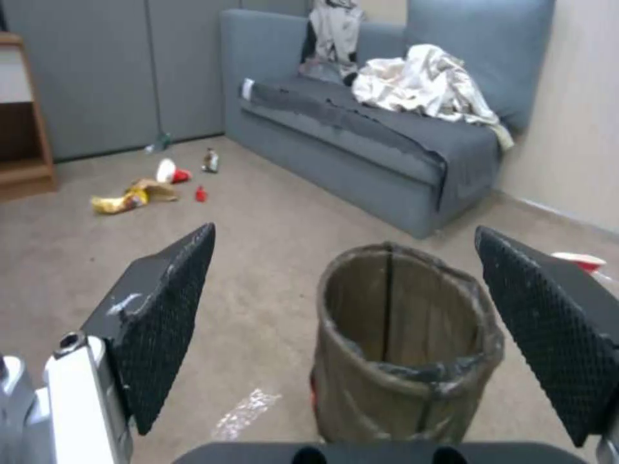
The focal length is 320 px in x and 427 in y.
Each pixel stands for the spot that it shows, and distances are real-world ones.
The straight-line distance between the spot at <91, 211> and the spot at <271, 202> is 0.657 metres.
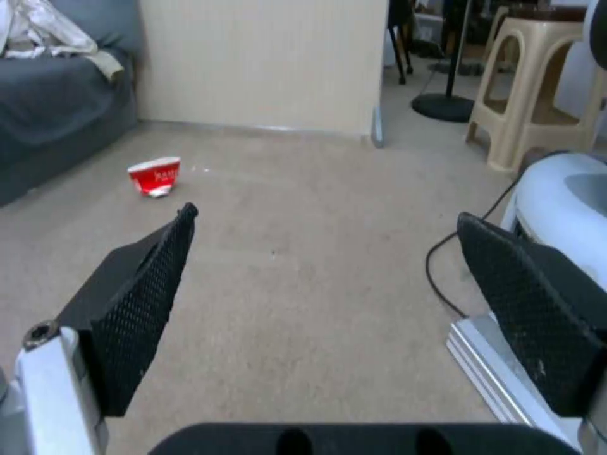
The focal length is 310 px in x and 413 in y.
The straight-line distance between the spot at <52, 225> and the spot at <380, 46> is 1.276 metres.
